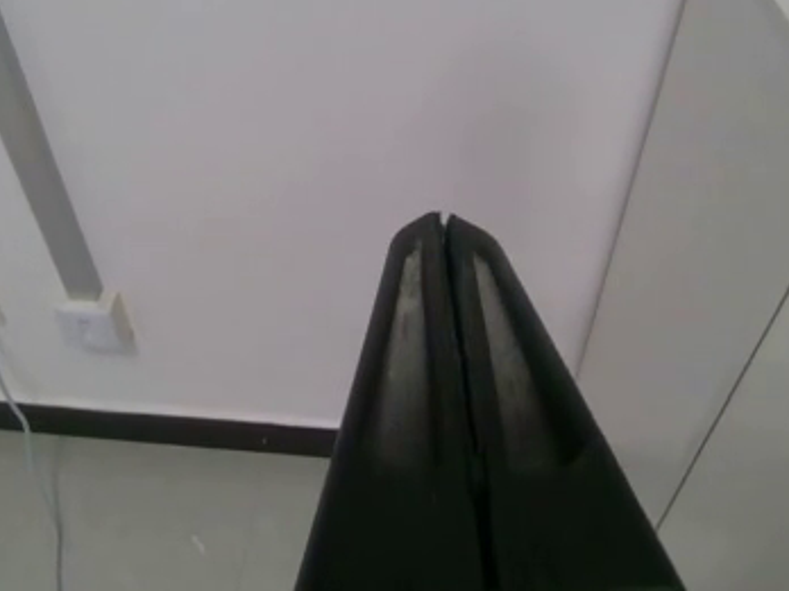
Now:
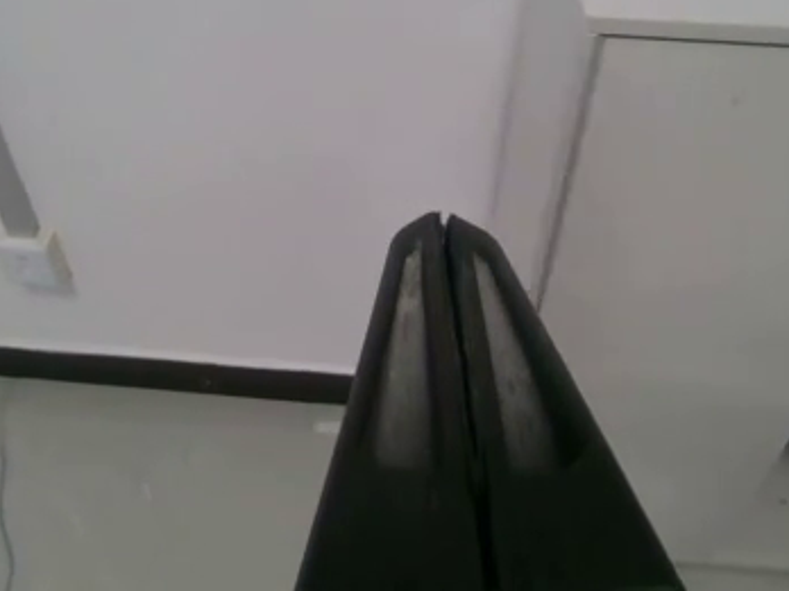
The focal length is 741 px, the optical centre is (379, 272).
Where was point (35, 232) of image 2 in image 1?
[98, 294]
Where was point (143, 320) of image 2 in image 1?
[209, 379]
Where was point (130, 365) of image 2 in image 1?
[192, 424]
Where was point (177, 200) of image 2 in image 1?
[255, 260]
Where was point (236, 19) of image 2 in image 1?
[334, 73]
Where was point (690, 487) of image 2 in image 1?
out of view
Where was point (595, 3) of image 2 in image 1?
out of view
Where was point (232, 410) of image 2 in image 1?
[301, 470]
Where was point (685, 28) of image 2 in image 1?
out of view
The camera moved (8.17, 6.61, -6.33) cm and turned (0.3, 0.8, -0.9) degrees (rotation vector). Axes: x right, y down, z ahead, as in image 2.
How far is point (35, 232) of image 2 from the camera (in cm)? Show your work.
Match in image 1: (98, 294)
Lens distortion: small
Corrected for the turn = (98, 294) rotated by (-0.3, -0.8, 0.9) degrees = (86, 293)
Disparity in y = 293 - 232 = 61 px
Pixels from centre = 293 - 272 = 21 px
Depth = (focal length × move down - pixels from centre × move ahead) / disparity = (741 × 6.61 - 21 × (-6.33)) / 61 = (4898.01 - (-132.93)) / 61 = 5030.94 / 61 = 82.5 cm
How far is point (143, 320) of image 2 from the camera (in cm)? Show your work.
Match in image 1: (209, 379)
Lens distortion: small
Corrected for the turn = (209, 379) rotated by (-0.3, -0.8, 0.9) degrees = (196, 381)
Disparity in y = 381 - 320 = 61 px
Pixels from centre = 381 - 272 = 109 px
Depth = (focal length × move down - pixels from centre × move ahead) / disparity = (741 × 6.61 - 109 × (-6.33)) / 61 = (4898.01 - (-689.97)) / 61 = 5587.98 / 61 = 91.6 cm
